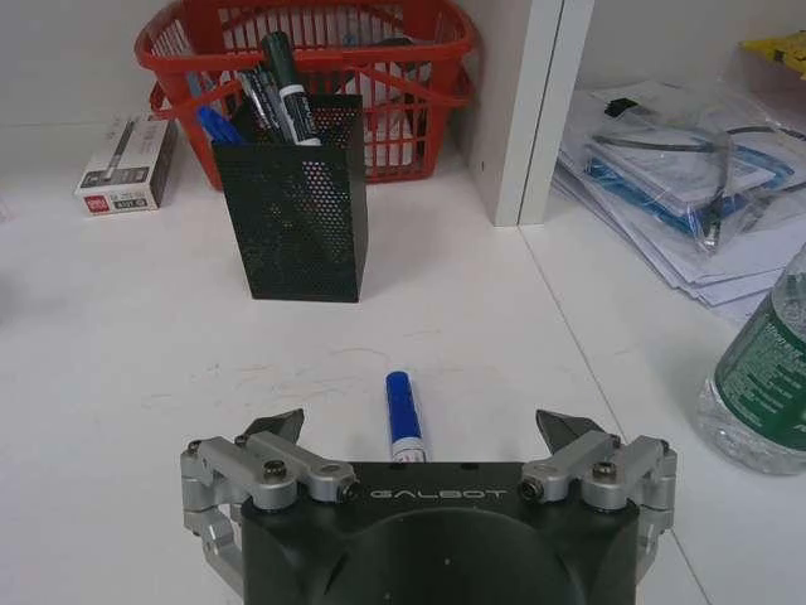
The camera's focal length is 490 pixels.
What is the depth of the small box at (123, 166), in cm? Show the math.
True size ≈ 6.5 cm
Endpoints: (92, 157), (166, 178)
Apparent size = √((166 - 92)² + (178 - 157)²) = 77 px
Depth = focal length × true size / apparent size = 490 × 6.5 / 77 = 41.4 cm
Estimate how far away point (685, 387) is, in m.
0.277
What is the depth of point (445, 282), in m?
0.340
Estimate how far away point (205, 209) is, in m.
0.403
